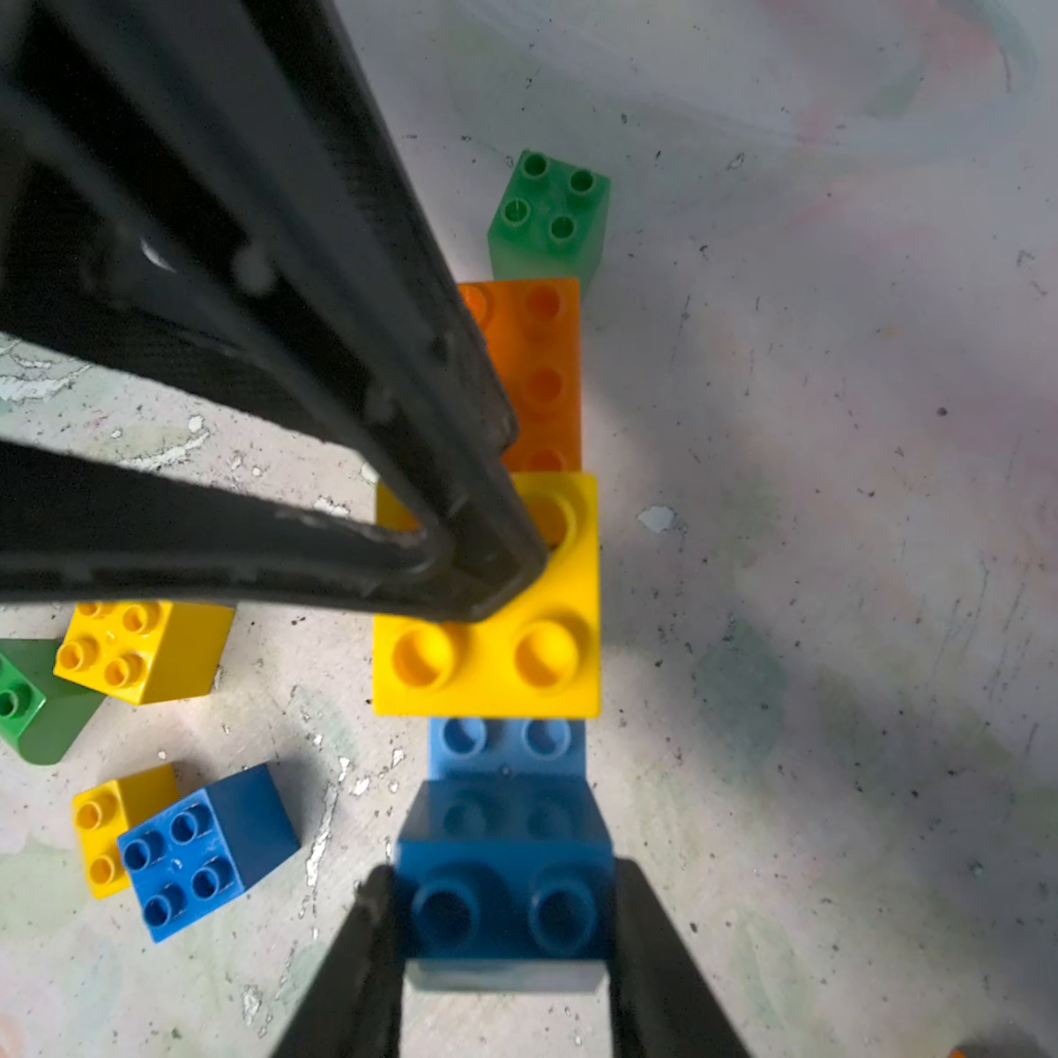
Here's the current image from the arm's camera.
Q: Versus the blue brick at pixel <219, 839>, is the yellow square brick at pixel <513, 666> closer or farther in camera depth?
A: Closer.
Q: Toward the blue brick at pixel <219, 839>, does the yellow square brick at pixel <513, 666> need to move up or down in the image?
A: Down.
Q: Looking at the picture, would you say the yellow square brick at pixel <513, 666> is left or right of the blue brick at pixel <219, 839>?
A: Right.
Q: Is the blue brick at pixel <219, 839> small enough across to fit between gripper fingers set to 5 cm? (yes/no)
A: Yes.
